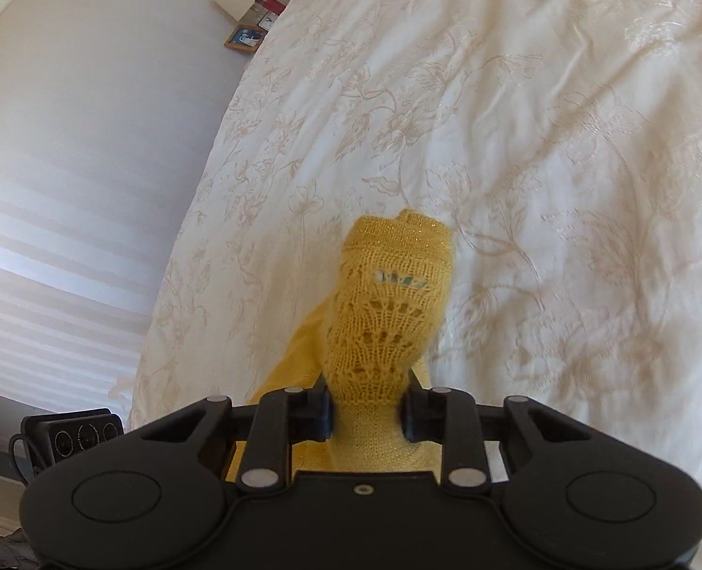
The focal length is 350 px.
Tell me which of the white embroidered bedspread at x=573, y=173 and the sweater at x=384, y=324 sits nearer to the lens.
Pretty sure it's the sweater.
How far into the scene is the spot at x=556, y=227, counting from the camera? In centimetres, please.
About 18.5 cm from the camera.
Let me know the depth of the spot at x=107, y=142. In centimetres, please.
The camera is 109.1 cm from the spot at x=107, y=142.
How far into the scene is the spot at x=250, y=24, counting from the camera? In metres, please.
Close to 1.371 m.
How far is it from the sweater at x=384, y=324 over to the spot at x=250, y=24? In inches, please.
Roughly 75.0 in.
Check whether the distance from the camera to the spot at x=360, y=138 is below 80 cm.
yep
